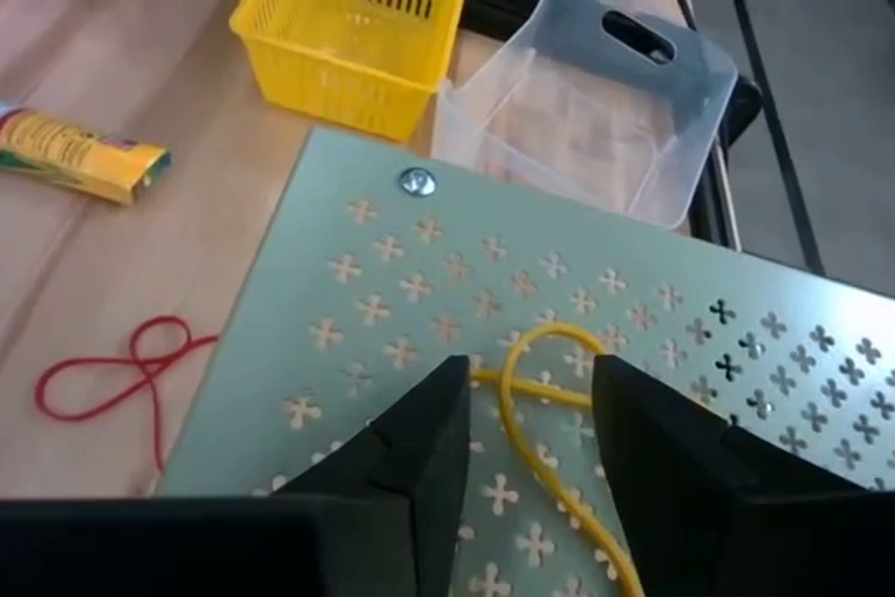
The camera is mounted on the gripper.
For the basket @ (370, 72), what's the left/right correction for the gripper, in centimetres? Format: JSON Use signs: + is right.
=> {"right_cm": -7.6}
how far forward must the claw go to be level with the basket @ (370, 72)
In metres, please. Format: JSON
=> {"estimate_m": 0.216}
